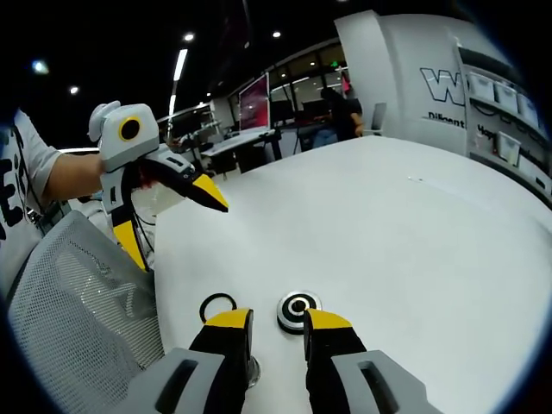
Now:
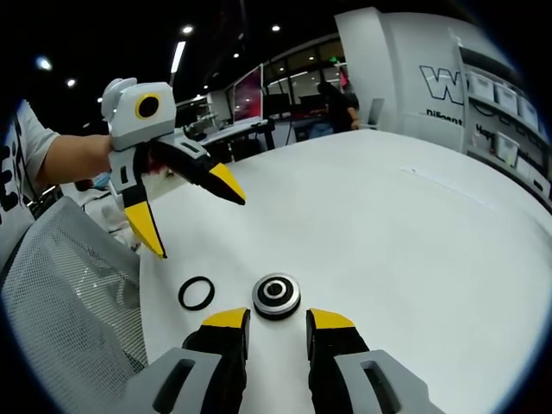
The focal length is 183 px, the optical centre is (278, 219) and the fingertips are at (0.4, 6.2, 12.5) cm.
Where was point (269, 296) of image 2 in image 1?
[294, 312]
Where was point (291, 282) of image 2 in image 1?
[314, 299]
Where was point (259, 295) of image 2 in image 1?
[283, 311]
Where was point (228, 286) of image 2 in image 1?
[248, 301]
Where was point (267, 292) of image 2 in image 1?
[292, 309]
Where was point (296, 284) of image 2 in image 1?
[318, 300]
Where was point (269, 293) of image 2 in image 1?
[293, 310]
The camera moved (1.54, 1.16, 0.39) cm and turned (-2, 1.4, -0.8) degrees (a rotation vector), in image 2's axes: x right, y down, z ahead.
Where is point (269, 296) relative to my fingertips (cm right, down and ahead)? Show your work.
In image 1: (294, 312)
Lens distortion: small
With the camera's turn undone = (294, 312) rotated by (2, -1.4, 0.8) degrees = (288, 304)
Disparity in x = 288 − 269 = 19 px
Pixels from centre = 288 − 278 = 10 px
Depth = (focal length × move right − pixels from centre × move ahead) ÷ disparity = (183 × 1.54 − 10 × 0.39) ÷ 19 = (281.82 − 3.9) ÷ 19 = 277.92 ÷ 19 = 14.6 cm
Right of the camera ≈ -0.7 cm
Down from the camera ≈ 6.5 cm
Offset = (right, down, depth) − fingertips = (-0.7, 6.5, 14.6) − (0.4, 6.2, 12.5) = (-1.1, 0.3, 2.1) cm
If I closed now, would that point be between the fingertips? no
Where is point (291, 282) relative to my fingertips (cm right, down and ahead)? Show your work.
In image 1: (314, 299)
Lens distortion: too large to triangulate
Depth by eye ≈ 15.4 cm
Right of the camera ≈ 1.2 cm
Down from the camera ≈ 5.5 cm
Offset = (right, down, depth) − fingertips = (1.2, 5.5, 15.4) − (0.4, 6.2, 12.5) = (0.8, -0.7, 2.9) cm
If I closed now, would that point be between the fingertips? no
